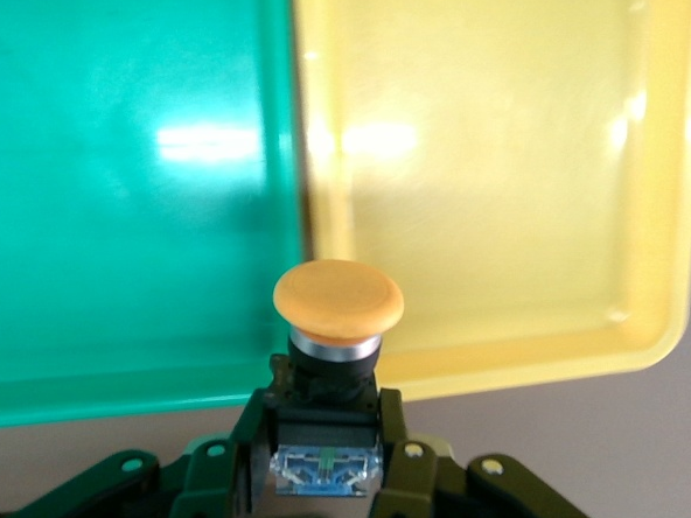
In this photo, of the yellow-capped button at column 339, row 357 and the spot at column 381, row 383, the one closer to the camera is the yellow-capped button at column 339, row 357.
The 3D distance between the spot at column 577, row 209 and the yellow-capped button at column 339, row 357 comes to 26.9 cm.
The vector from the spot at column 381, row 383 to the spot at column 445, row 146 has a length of 16.9 cm.
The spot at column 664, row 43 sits 30.0 cm from the camera.
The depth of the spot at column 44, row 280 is 29.6 cm.
